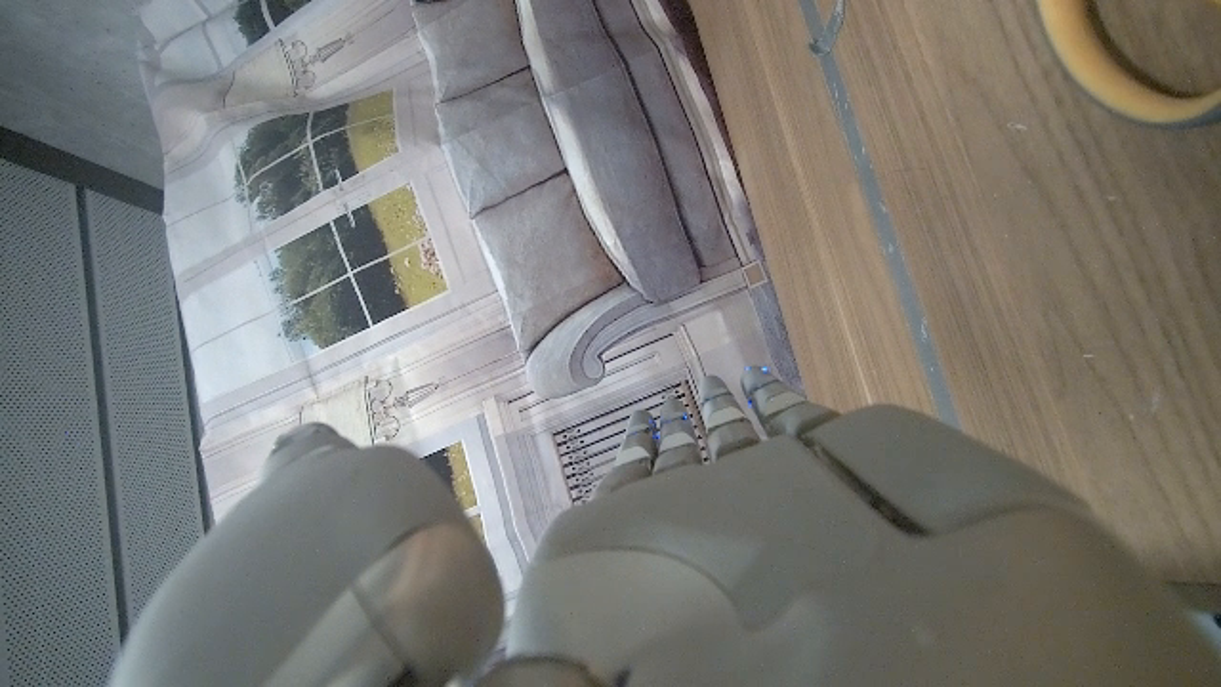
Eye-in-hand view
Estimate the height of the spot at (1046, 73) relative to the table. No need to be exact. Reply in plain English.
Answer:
It's 0.00 meters up.
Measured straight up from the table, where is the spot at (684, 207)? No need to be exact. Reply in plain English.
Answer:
Its height is 0.08 meters.
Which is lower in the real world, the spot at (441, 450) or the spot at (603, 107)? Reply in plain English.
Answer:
The spot at (603, 107) is lower.
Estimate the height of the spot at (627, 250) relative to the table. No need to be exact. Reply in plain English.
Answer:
Its height is 0.17 meters.
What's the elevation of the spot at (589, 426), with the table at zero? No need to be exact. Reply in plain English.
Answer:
It's 0.27 meters up.
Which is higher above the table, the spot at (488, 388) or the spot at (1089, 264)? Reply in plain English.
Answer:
It's the spot at (488, 388).
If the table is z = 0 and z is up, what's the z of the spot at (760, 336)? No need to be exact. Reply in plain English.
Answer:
It's 0.03 meters up.
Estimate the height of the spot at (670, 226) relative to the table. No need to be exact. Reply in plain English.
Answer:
Its height is 0.10 meters.
